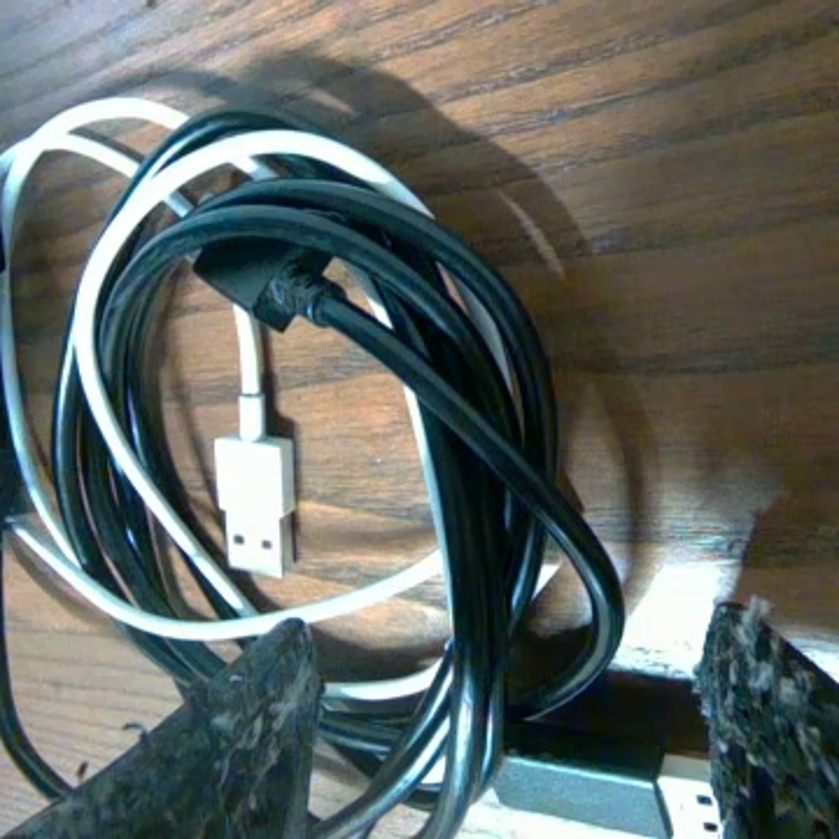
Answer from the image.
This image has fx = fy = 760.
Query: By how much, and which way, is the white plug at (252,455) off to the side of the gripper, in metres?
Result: 0.043 metres to the left
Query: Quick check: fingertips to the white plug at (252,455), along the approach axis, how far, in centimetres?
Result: 4.8 centimetres
